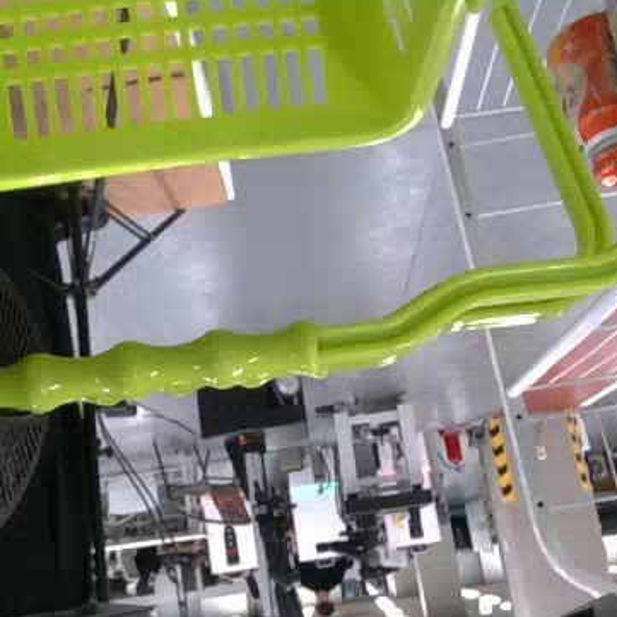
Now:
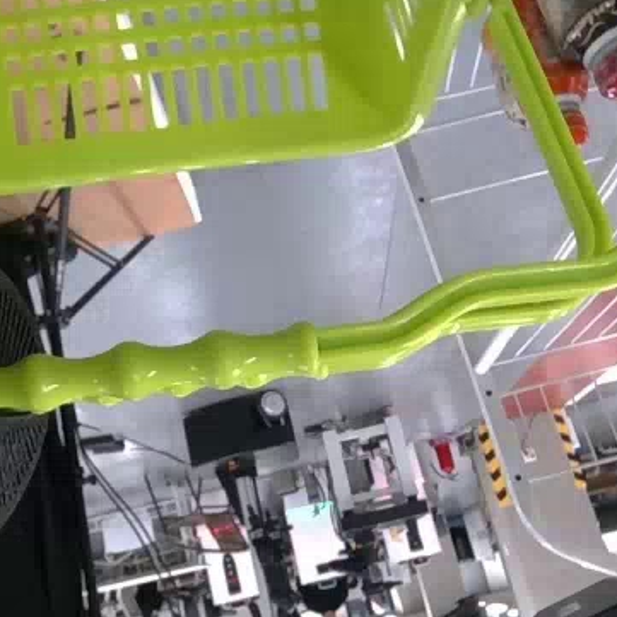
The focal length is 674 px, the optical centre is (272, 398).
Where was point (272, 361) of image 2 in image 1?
moved
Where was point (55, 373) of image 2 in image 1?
moved
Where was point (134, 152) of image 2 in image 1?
moved
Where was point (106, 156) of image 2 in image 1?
moved
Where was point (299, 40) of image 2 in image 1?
moved
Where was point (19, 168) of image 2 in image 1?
moved
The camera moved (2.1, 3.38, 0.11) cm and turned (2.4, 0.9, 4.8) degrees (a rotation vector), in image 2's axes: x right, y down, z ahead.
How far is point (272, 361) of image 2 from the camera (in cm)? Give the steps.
Match in image 1: it moved, so can't triangulate
Depth ≈ 16.3 cm
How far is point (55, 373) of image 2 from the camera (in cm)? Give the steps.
Match in image 1: it moved, so can't triangulate
Depth ≈ 15.6 cm
